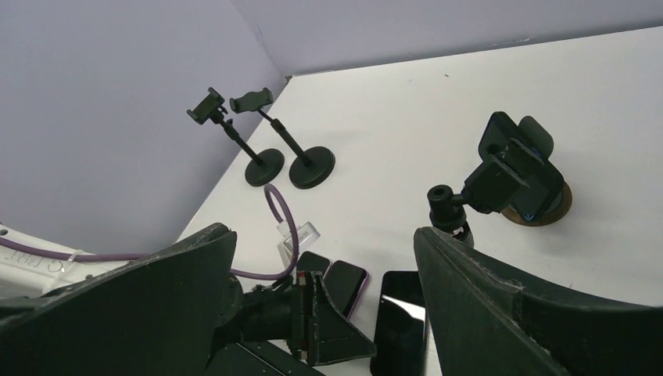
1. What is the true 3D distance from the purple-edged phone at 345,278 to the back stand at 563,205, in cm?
32.6
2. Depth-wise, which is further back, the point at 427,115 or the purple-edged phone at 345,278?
point at 427,115
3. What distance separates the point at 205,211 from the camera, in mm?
869
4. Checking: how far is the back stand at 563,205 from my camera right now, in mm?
449
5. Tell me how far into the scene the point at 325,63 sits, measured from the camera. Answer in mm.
1000
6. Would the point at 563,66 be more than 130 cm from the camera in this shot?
Nope
